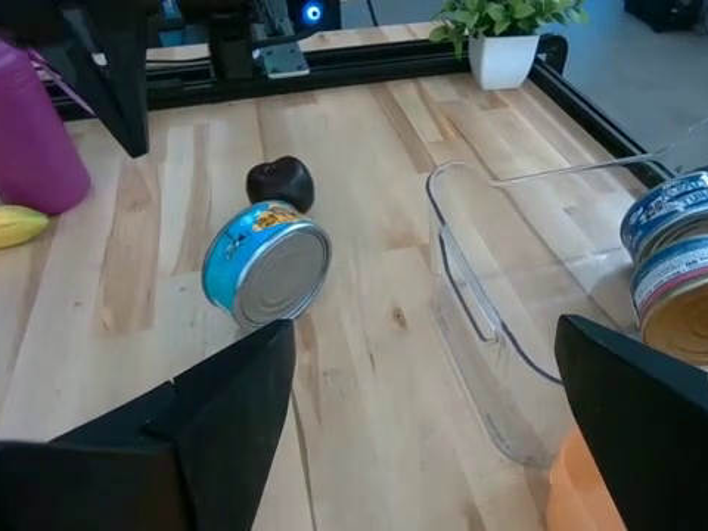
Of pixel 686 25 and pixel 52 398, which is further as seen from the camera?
pixel 686 25

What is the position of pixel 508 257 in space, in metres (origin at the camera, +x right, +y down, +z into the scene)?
(0.127, -0.007, 0.384)

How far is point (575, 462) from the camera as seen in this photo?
23.1cm

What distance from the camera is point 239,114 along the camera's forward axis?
56.5cm

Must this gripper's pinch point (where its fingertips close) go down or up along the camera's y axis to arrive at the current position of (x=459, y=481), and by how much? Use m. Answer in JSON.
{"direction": "down", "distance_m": 0.103}

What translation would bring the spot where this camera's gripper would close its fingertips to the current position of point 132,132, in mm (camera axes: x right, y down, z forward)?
(-124, -81, 127)

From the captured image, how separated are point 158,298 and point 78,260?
0.287ft

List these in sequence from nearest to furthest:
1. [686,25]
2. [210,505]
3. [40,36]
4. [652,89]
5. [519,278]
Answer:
1. [210,505]
2. [40,36]
3. [519,278]
4. [652,89]
5. [686,25]

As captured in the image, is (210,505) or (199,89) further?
(199,89)

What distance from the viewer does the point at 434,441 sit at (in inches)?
11.10

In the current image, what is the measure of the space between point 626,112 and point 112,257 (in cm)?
244.9

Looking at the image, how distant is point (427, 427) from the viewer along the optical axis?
28.9 cm

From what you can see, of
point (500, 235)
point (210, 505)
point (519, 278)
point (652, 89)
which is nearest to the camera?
point (210, 505)

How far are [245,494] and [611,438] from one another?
0.212 ft

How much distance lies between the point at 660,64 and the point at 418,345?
10.012ft

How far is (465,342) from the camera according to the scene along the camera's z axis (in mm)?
329

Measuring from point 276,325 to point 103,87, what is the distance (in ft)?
0.602

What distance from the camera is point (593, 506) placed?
247 mm

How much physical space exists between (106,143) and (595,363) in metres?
0.560

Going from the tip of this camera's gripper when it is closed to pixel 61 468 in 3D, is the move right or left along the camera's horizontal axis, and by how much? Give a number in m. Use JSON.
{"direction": "left", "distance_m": 0.044}

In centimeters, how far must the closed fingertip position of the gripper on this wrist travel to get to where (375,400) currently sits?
20.6

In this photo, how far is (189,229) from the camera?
1.400ft

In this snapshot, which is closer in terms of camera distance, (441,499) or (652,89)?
(441,499)

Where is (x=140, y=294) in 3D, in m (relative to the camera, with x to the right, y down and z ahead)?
(-0.160, 0.022, 0.375)

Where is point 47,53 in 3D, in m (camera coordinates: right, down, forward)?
(-0.133, -0.092, 0.217)

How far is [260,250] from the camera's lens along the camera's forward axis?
0.940 ft

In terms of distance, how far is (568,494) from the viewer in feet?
0.655
